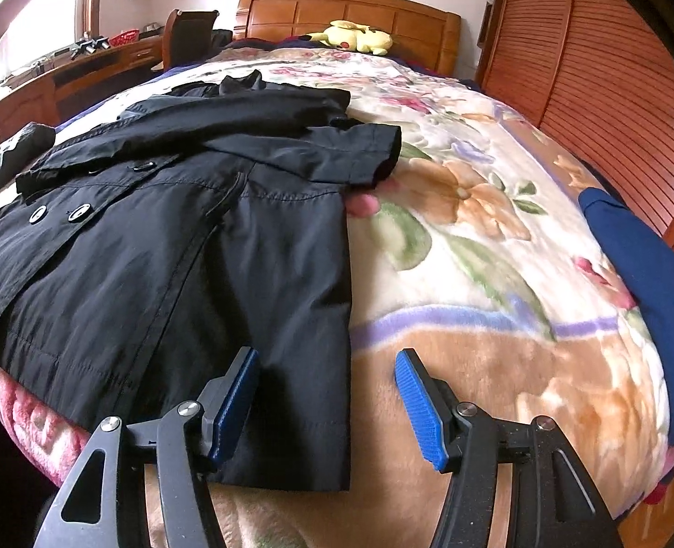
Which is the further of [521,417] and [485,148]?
[485,148]

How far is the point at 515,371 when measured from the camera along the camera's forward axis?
0.132m

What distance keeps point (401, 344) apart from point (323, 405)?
0.055m

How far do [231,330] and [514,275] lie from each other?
0.202m

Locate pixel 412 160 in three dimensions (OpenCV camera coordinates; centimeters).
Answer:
(8.9, -13.3, 30.6)

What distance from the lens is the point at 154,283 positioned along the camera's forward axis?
4.94 inches

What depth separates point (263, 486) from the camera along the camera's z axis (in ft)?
0.264

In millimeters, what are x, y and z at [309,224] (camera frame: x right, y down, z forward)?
(-18, -33, 187)

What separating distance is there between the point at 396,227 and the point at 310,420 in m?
0.155

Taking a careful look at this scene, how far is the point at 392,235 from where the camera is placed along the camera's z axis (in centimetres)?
20.5

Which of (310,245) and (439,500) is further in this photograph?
(310,245)

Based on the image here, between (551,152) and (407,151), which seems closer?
(407,151)

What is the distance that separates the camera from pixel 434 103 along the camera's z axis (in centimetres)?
65.3

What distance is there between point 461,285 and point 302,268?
104 mm

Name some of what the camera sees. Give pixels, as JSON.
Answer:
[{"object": "blue cloth", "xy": [642, 290]}]

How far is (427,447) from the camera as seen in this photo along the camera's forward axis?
0.071m

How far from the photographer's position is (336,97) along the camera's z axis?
38.1cm

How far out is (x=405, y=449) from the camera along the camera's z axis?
105 mm
